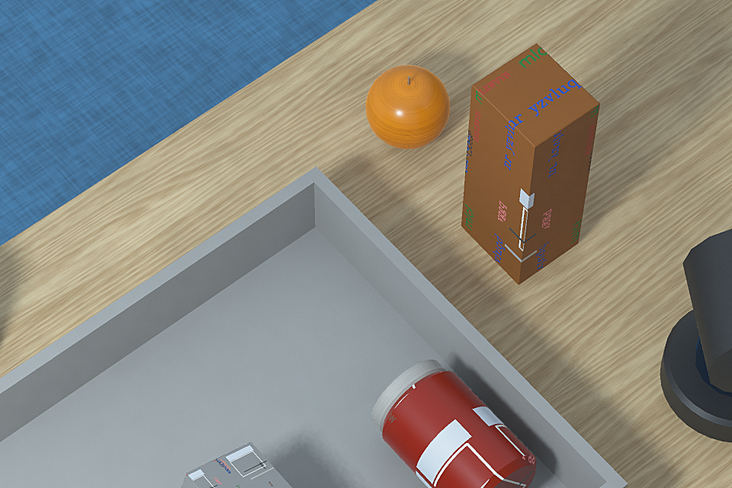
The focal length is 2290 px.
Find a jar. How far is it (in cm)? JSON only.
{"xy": [449, 432], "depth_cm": 185.5}
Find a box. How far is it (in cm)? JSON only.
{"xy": [528, 162], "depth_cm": 187.3}
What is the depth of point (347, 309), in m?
2.01
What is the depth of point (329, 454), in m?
1.93
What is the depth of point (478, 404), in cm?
188.0
